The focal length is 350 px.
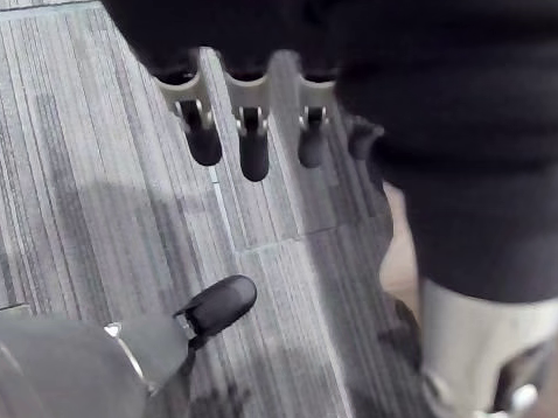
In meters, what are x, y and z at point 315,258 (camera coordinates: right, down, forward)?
(0.068, 0.091, 0.644)

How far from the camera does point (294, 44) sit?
68 mm

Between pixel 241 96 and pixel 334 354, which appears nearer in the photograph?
pixel 241 96

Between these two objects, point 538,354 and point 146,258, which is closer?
point 538,354

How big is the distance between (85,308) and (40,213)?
16.6 cm

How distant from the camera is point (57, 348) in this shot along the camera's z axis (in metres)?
0.105

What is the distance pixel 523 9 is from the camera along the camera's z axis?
0.041m

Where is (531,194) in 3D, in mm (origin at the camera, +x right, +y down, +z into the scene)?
(38, -2, 53)

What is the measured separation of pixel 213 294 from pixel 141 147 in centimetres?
28.1

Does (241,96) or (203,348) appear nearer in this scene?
(241,96)

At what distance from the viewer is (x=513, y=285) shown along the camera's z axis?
0.199ft

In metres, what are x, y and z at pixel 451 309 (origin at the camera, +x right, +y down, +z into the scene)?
(0.034, 0.020, 0.069)

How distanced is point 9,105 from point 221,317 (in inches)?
18.88

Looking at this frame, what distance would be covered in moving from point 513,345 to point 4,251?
0.663 m

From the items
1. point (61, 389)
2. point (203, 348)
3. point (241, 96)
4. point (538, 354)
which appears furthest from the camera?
point (203, 348)

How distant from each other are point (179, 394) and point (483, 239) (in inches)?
23.48

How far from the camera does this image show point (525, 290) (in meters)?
0.061

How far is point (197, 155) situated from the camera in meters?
0.174

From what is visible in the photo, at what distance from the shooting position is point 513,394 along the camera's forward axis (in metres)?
0.073

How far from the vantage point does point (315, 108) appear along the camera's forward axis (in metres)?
0.147

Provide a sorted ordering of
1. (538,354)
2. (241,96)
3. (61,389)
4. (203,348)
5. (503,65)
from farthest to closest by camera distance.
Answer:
(203,348) → (241,96) → (61,389) → (538,354) → (503,65)

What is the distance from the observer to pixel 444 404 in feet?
0.265

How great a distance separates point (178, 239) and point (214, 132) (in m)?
0.448
